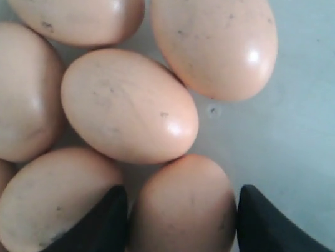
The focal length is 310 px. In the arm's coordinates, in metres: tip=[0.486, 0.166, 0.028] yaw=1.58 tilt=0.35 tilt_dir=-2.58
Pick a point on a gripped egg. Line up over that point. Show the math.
Gripped egg: pixel (183, 225)
Where the gripper would land: (183, 208)
Error right in the picture: about 0.004 m
Error up in the picture: about 0.002 m
Picture right, in the arm's axes = (cos(yaw), sin(yaw)) = (cos(1.58), sin(1.58)) = (-0.009, 1.000)
Picture up, in the arm's axes = (-sin(yaw), cos(yaw)) = (-1.000, -0.009)
Move = error right * picture right + error up * picture up = 0.004 * (-0.009, 1.000) + 0.002 * (-1.000, -0.009) = (-0.002, 0.004) m
New position = tip + move = (0.486, 0.166) + (-0.002, 0.004) = (0.484, 0.170) m
Length of the move = sqrt((-0.002)^2 + 0.004^2) = 0.004 m
Lined up before the move (within 0.02 m)? 0.004 < 0.02, so yes
